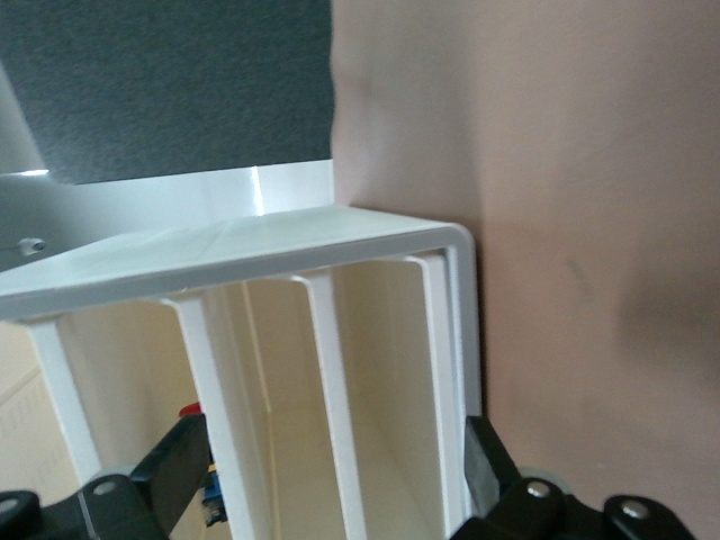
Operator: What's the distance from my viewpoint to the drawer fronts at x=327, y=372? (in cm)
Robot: 24.1 centimeters
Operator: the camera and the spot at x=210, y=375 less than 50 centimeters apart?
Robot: yes
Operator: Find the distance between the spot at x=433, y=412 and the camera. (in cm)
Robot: 28.2 centimeters
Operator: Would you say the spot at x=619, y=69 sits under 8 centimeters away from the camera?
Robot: no
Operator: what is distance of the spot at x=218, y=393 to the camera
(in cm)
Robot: 22.8 centimeters
